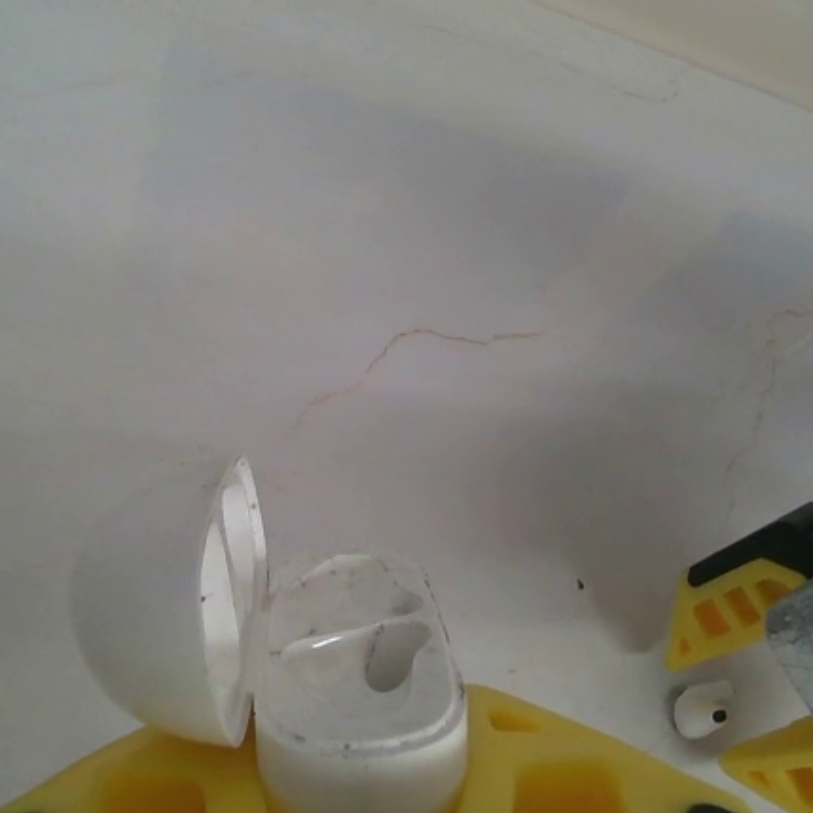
> Who's closer to the camera, the white earbud or the white charging case?
the white charging case
